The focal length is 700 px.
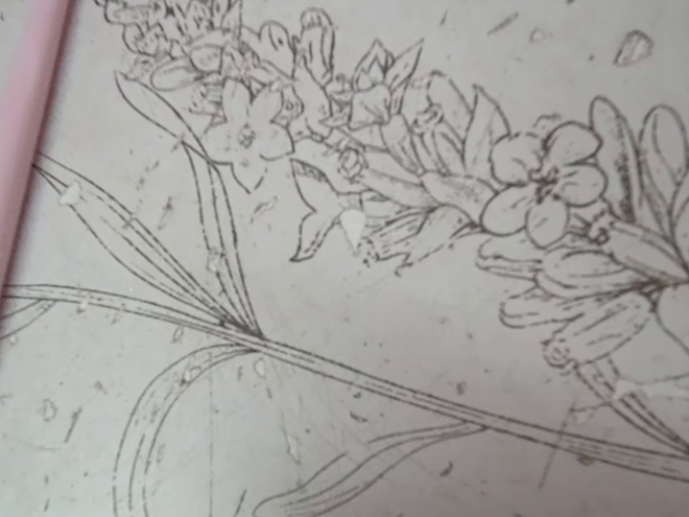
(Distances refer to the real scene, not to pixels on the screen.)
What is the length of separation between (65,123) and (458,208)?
96 mm

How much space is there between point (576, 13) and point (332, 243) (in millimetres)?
60

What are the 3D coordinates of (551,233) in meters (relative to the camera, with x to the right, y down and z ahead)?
(0.037, -0.004, 0.130)

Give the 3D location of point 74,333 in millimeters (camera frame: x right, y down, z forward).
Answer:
(-61, 16, 156)

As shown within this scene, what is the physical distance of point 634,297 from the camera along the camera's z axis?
4.86 inches

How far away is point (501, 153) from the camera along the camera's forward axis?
13.6cm

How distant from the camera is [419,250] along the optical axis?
5.37 inches

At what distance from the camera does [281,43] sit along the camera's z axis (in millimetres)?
155

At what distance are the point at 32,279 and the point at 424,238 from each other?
92 millimetres

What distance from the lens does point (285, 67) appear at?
0.504 feet

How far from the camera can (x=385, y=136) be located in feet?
0.470

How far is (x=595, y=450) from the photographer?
0.392 ft

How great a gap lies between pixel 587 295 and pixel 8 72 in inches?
5.56

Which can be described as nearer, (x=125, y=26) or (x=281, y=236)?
(x=281, y=236)

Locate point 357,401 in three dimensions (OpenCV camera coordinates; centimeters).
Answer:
(0.2, 2.6, 13.3)

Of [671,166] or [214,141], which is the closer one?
[671,166]

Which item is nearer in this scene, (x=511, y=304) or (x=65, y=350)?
(x=511, y=304)

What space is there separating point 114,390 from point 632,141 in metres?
0.112

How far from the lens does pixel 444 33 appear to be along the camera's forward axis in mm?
144

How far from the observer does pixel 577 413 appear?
122mm
